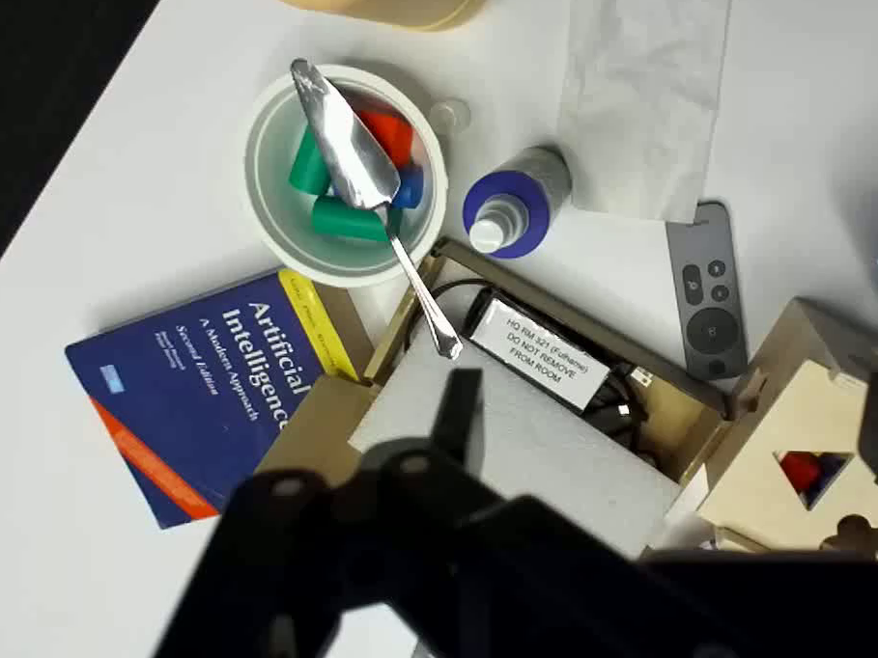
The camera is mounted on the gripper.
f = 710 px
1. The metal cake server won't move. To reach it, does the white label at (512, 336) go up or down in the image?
up
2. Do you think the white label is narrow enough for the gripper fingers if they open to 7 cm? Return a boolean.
true
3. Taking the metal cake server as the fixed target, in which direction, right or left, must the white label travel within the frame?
left
